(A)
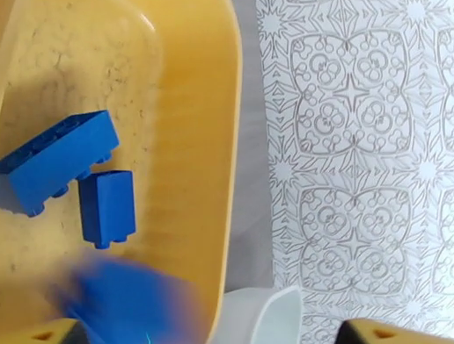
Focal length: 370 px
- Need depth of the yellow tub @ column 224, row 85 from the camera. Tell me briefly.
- About 23.8 centimeters.
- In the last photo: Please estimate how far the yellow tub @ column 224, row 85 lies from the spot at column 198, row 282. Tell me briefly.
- approx 12.7 centimeters
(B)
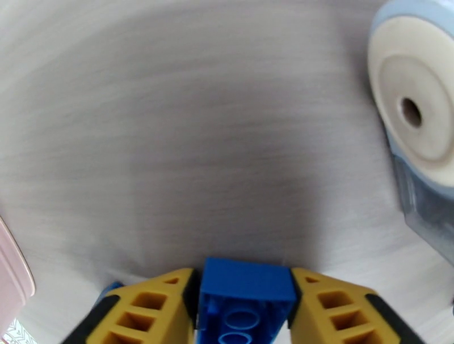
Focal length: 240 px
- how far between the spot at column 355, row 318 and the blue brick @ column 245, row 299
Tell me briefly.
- About 3.7 centimeters apart.
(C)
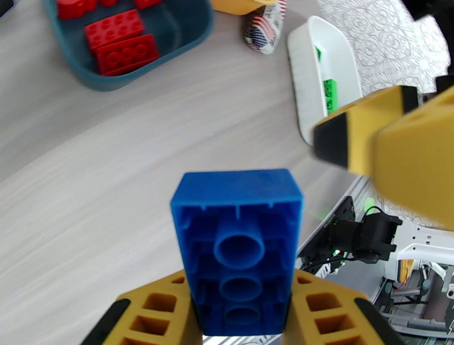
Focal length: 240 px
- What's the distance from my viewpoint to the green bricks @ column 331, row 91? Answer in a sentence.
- The green bricks @ column 331, row 91 sit about 40.6 centimeters away.
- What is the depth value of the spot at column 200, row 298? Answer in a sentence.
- It's about 6.5 centimeters away.
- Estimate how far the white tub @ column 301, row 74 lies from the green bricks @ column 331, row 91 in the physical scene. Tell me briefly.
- 9.2 centimeters
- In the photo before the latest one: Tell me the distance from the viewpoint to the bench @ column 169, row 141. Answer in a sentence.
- I'd estimate 7.3 centimeters.
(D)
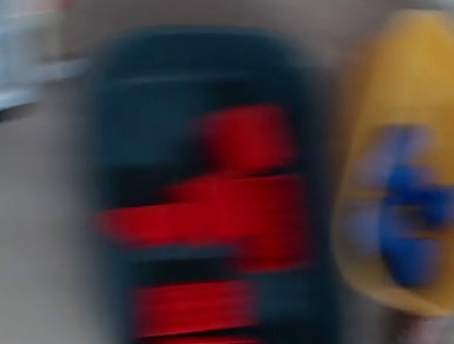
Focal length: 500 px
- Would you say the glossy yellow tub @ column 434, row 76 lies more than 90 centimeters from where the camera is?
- no
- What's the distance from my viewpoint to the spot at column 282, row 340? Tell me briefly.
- About 35.6 centimeters from the camera.
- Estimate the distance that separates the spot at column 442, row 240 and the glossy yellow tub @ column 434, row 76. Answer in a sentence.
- I'd say 15.9 centimeters.
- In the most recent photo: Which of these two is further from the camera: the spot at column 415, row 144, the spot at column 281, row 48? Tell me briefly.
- Farther: the spot at column 415, row 144
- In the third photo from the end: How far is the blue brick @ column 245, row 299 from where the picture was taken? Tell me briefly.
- 6.8 centimeters or so.
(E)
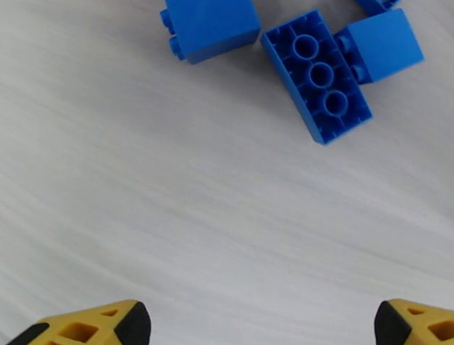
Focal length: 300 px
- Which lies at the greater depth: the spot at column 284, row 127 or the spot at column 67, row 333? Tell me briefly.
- The spot at column 284, row 127, I'd say.
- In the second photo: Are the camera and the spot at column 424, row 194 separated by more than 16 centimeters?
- no
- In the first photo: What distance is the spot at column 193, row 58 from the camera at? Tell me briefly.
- Maybe 24.1 centimeters.
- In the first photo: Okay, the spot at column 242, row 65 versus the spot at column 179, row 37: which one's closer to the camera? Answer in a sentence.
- I'd say the spot at column 179, row 37.
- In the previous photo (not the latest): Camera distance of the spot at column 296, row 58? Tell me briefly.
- Looks like 31.0 centimeters.
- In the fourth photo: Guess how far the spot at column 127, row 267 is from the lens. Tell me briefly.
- About 31.5 centimeters from the camera.
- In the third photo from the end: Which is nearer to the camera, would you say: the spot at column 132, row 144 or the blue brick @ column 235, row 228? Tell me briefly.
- The blue brick @ column 235, row 228.
